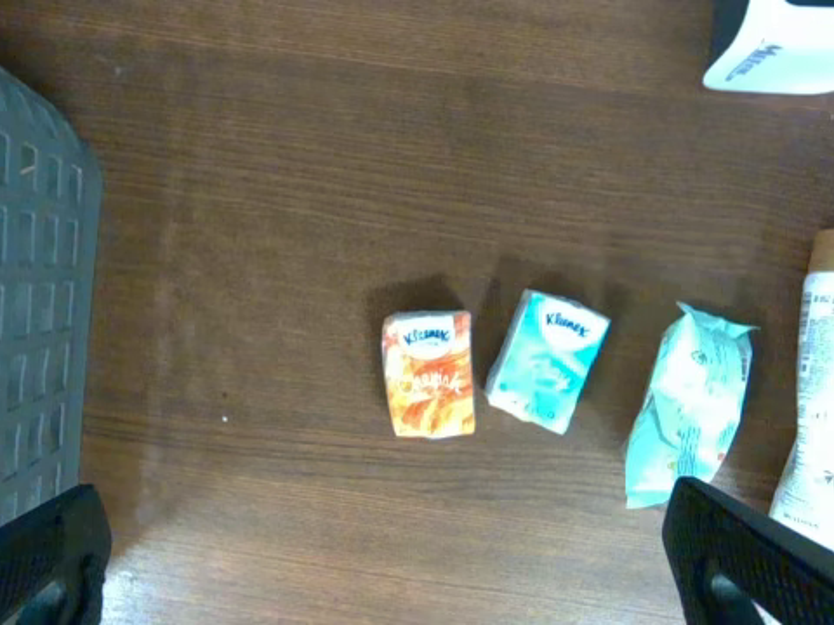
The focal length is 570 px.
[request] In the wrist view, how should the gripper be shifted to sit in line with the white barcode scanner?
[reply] right 21.8 cm and up 7.0 cm
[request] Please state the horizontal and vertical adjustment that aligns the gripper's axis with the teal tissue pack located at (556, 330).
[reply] right 9.9 cm and down 8.6 cm
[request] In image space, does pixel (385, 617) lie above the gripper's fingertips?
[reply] no
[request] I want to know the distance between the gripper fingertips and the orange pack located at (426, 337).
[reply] 25.1 cm
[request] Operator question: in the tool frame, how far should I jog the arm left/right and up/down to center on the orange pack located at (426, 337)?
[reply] right 2.1 cm and down 9.2 cm
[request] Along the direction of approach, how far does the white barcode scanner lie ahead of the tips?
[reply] 26.4 cm
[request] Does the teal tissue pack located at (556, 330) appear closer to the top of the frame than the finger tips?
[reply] yes
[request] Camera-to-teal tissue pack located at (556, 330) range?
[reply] 33.8 cm
